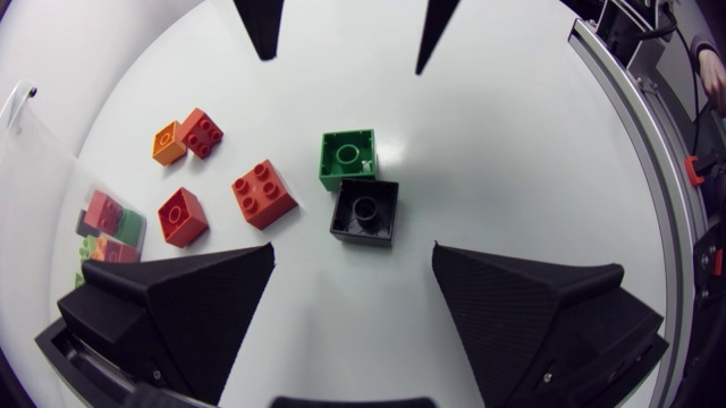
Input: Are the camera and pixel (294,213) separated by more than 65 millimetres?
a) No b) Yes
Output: b
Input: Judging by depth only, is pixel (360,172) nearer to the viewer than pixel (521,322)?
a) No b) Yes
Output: a
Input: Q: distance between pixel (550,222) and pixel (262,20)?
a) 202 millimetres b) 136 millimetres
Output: a
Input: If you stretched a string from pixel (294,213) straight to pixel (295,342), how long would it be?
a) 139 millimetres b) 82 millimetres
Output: b
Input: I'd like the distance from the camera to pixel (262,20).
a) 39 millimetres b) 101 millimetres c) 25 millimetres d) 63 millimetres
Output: b
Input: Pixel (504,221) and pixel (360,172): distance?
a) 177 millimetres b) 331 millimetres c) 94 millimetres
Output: c
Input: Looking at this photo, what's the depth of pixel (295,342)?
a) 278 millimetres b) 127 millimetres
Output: b
